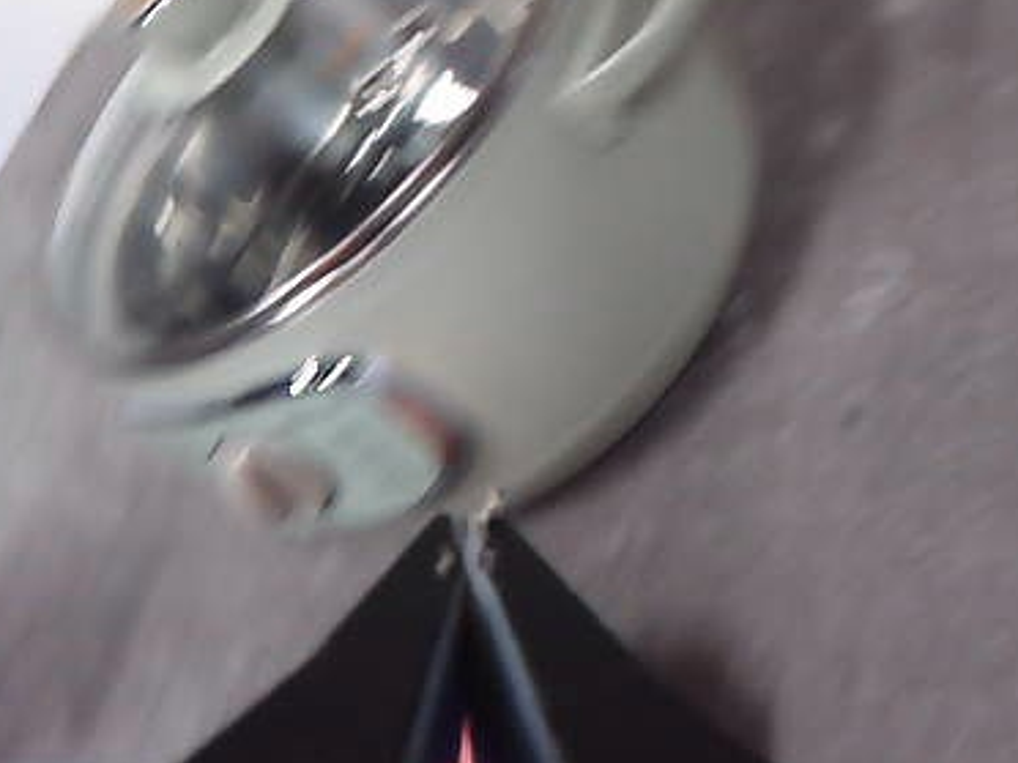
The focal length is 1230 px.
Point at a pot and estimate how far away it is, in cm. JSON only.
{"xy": [406, 203], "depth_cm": 33.5}
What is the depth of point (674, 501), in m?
0.397
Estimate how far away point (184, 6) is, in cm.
38.5
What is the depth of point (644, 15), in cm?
37.7
